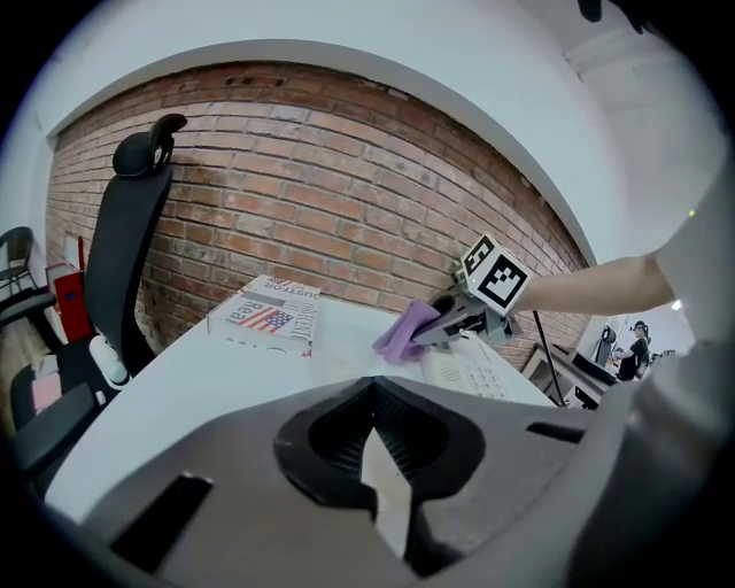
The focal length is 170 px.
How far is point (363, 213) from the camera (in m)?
0.474
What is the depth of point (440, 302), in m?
0.292
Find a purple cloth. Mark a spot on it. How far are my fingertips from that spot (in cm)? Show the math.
Where the fingertips would meet: at (380, 372), depth ≈ 11.0 cm
Purple cloth: at (396, 348), depth ≈ 26.6 cm
Forward = object depth - fingertip depth = 26.6 - 11.0 = 15.6 cm
Right of the fingertips ≈ 3.6 cm
Down from the fingertips ≈ 3.5 cm
Total distance = √(forward² + right² + down²) = √(15.6² + 3.6² + 3.5²) = 16.4 cm
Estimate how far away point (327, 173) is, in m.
0.422
